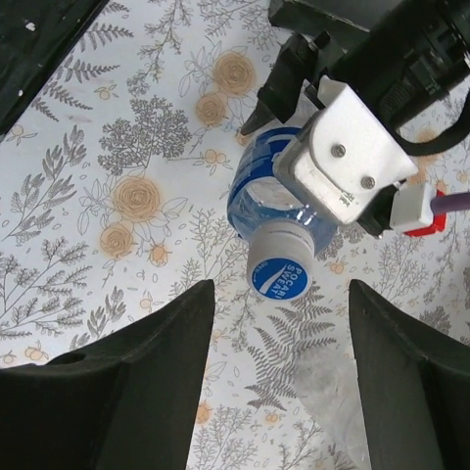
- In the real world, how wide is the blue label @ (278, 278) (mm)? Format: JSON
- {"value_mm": 25}
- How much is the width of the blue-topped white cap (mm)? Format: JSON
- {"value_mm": 28}
